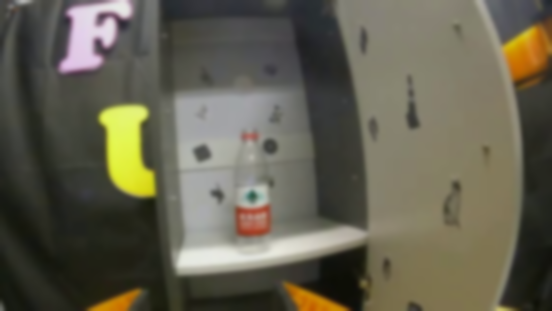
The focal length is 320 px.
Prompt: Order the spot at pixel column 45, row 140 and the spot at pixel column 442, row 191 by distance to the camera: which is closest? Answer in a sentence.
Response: The spot at pixel column 442, row 191 is nearer.

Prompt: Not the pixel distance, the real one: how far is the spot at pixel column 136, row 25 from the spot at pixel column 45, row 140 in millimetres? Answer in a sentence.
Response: My estimate is 552 mm.

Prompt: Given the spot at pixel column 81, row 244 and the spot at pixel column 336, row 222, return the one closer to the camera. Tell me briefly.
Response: Looks like the spot at pixel column 336, row 222.

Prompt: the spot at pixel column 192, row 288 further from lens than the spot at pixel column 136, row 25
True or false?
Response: False

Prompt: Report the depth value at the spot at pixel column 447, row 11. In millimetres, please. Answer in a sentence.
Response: I'd say 289 mm.

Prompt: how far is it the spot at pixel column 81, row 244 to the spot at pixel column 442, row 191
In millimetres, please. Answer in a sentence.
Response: They're about 944 mm apart.

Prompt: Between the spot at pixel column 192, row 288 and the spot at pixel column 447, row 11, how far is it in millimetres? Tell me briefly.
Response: roughly 843 mm

